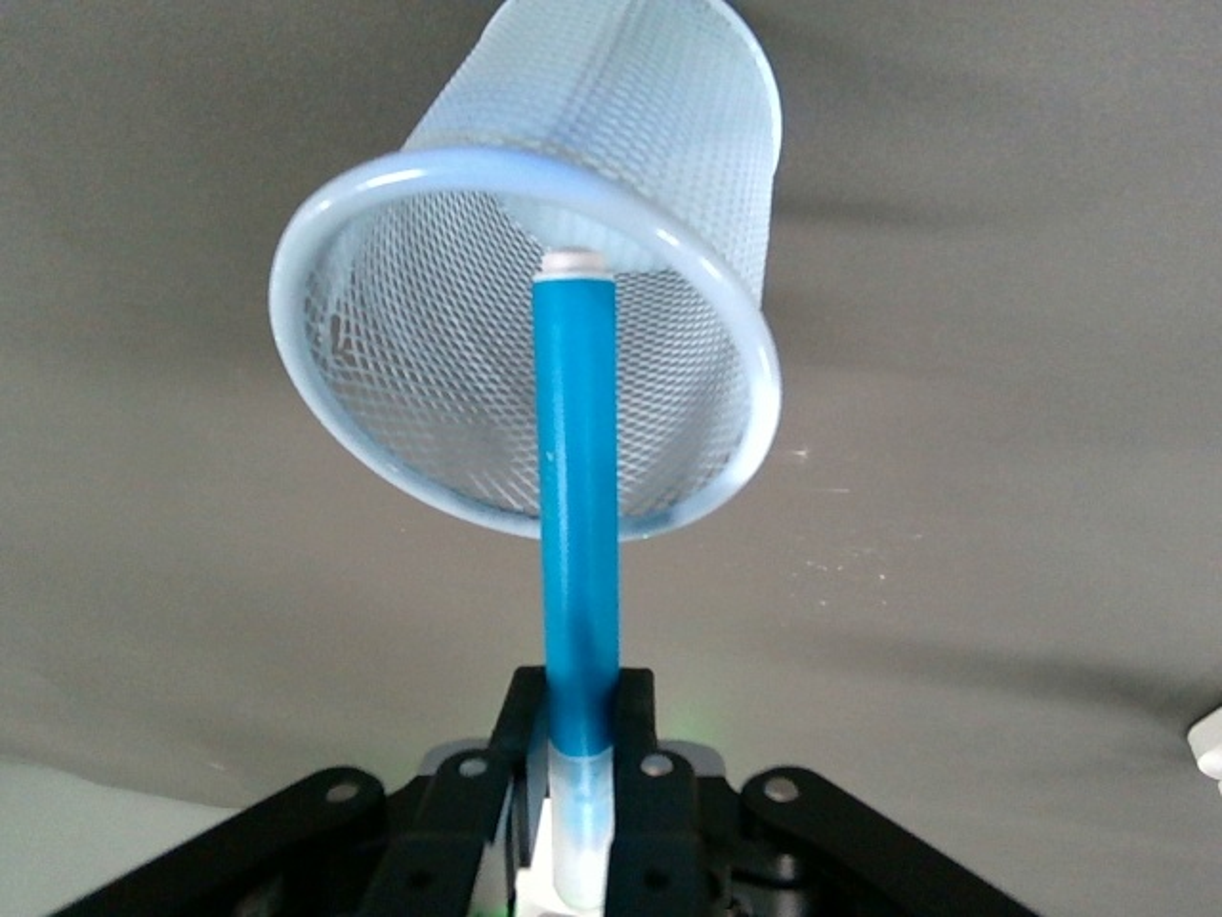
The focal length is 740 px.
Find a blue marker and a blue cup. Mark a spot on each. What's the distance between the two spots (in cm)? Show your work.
Blue marker: at (575, 497), depth ≈ 13.4 cm
Blue cup: at (650, 115), depth ≈ 11.8 cm
Offset in the image plane ≈ 6.4 cm
Depth offset = 13.4 − 11.8 = 1.6 cm
Distance = √(offset in the image plane² + depth offset²) = √(6.4² + 1.6²) = 6.6 cm
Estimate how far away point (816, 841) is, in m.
0.097
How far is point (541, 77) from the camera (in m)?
0.120
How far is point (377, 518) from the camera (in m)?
0.353
